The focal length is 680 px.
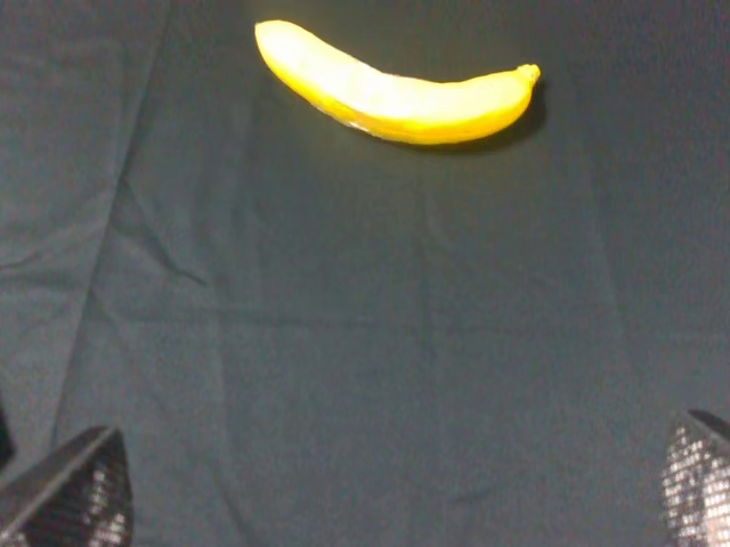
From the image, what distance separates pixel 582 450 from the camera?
0.350 m

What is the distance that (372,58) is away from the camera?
18.87 inches

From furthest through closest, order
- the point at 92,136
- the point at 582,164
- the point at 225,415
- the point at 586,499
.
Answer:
the point at 92,136, the point at 582,164, the point at 225,415, the point at 586,499

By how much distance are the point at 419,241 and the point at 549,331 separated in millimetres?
92

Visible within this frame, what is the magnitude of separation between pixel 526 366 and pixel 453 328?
4.4 centimetres

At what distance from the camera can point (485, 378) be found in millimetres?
372

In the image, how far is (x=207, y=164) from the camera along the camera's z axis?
1.508 ft

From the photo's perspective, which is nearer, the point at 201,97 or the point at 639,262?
the point at 639,262

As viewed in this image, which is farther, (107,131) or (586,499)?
(107,131)

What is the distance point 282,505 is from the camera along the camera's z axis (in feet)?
1.175

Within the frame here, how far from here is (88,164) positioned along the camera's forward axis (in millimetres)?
472

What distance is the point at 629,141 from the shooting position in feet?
1.384

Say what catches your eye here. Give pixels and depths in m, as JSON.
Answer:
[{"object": "banana", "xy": [394, 92], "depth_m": 0.423}]

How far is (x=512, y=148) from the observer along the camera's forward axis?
0.432m

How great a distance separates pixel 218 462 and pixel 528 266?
8.05 inches

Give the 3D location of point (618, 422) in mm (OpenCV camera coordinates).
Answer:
(131, 73, 353)

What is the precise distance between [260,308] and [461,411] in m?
0.132

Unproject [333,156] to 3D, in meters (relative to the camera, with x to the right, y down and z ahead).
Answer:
(-0.019, -0.080, 0.449)
